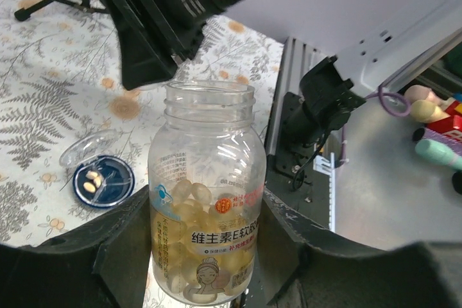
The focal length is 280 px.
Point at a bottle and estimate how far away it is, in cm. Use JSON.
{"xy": [206, 152], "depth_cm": 10.2}
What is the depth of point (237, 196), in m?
0.106
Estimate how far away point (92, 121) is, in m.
0.404
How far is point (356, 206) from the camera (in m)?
0.475
